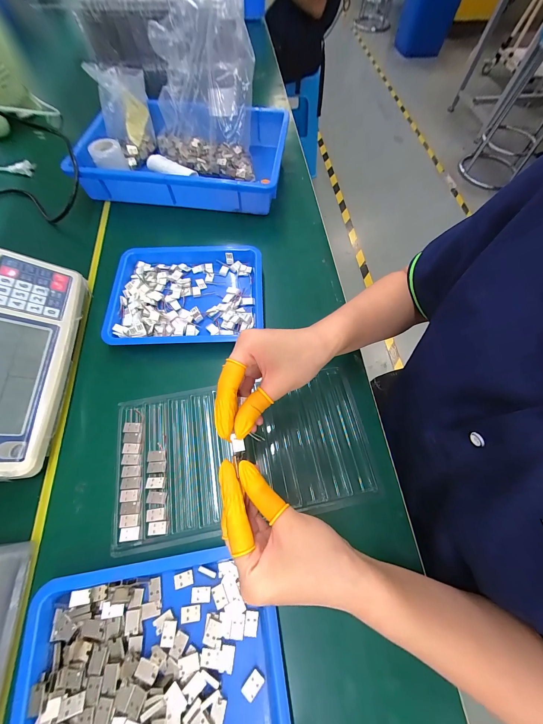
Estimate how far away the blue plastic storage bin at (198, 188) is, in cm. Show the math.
Endpoints: (74, 147), (280, 165)
Real span ~ 39.4 cm
Span in the image = sqrt((280 - 74)**2 + (165 - 147)**2) = 207 px
Focal length ~ 270 px
Distance = focal length * real span / span in the image = 270 * 39.4 / 207 = 51.4 cm
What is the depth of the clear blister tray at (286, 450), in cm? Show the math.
Endpoints: (117, 482), (367, 440)
Real span ~ 30.2 cm
Span in the image = sqrt((367 - 117)**2 + (482 - 440)**2) = 254 px
Distance = focal length * real span / span in the image = 270 * 30.2 / 254 = 32.1 cm
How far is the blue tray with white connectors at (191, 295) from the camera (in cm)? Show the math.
Endpoints: (109, 298), (263, 294)
Real span ~ 22.7 cm
Span in the image = sqrt((263 - 109)**2 + (298 - 294)**2) = 154 px
Distance = focal length * real span / span in the image = 270 * 22.7 / 154 = 39.8 cm
